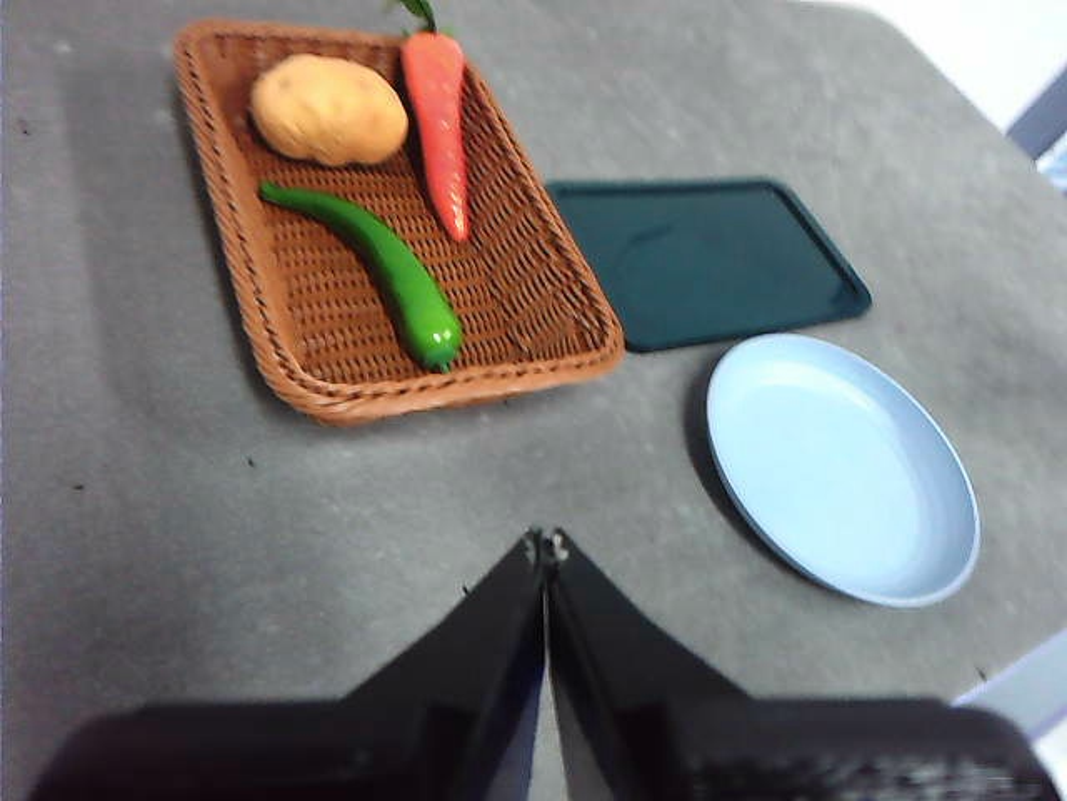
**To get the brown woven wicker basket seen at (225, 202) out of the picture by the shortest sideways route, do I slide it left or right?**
Left.

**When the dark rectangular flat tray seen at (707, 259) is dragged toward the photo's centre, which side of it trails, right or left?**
Right.

